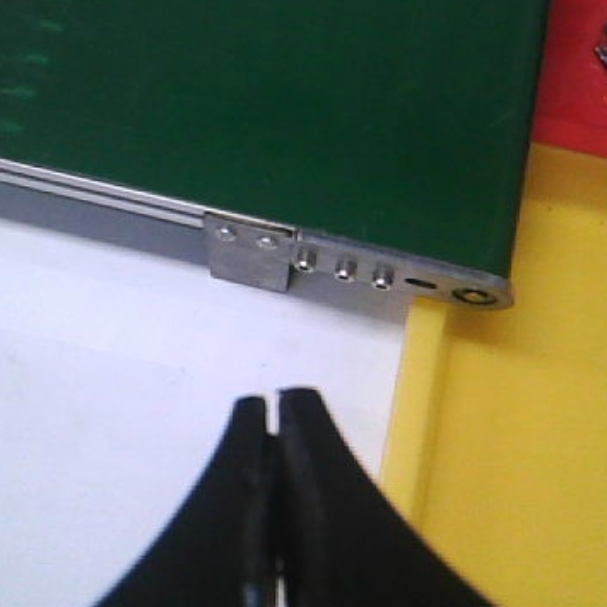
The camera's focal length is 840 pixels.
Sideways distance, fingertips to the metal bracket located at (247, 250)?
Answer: Left: 13 millimetres.
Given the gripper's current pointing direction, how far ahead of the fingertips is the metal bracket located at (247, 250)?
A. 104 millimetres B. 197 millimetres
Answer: B
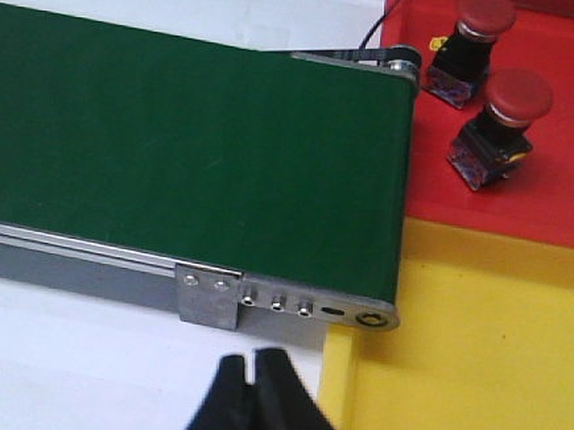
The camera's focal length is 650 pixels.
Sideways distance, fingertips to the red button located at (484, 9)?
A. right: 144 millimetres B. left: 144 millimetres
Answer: A
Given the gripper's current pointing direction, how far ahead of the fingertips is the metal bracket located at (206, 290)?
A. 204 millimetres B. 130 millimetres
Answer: A
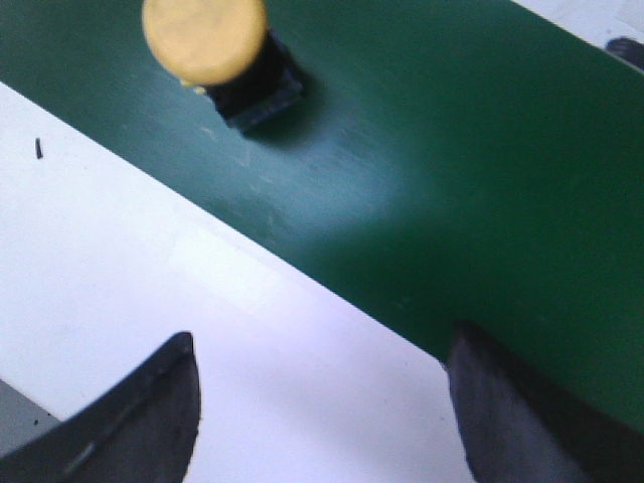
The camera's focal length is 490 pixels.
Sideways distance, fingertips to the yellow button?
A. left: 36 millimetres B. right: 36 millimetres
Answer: A
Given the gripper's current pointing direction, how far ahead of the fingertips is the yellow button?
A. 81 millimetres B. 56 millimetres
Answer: B
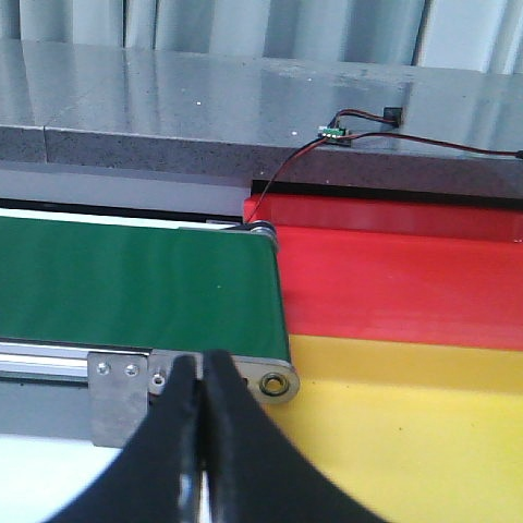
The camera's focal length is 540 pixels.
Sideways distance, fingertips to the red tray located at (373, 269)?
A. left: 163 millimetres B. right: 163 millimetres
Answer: B
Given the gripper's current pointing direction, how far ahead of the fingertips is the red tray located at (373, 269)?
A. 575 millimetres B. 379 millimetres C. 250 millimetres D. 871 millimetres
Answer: B
